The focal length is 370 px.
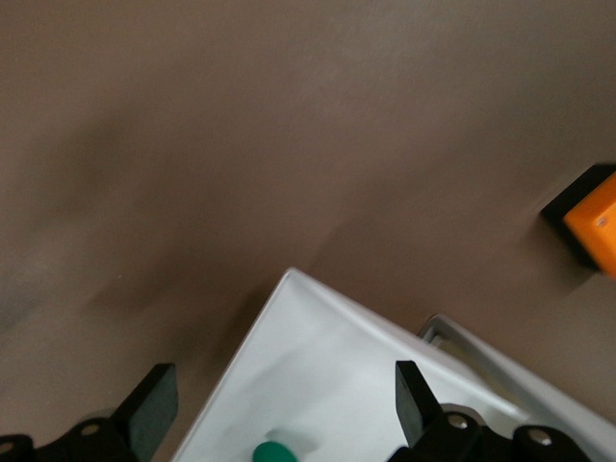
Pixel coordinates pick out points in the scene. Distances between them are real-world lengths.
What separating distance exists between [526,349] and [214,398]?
0.312m

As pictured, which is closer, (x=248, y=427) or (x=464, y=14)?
(x=248, y=427)

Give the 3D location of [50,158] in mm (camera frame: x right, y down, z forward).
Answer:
(-221, -63, 313)

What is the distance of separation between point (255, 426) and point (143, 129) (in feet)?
0.846

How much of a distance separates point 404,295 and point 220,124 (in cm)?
23.2

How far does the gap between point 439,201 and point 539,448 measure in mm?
276

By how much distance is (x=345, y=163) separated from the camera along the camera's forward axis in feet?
1.096

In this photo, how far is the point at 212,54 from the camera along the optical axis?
0.310 meters

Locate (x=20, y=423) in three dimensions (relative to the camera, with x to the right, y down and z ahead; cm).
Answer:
(-27.7, 18.3, 35.4)

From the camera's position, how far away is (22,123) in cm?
30.7

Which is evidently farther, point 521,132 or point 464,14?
point 521,132

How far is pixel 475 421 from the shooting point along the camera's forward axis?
0.341 ft

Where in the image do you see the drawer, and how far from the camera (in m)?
(318, 385), 0.280 m

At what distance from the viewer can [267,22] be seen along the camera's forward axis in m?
0.308

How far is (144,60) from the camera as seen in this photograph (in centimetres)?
30.6

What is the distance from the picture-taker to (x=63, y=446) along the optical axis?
99 millimetres

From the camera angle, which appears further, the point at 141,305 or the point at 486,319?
the point at 486,319

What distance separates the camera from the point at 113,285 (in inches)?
13.23
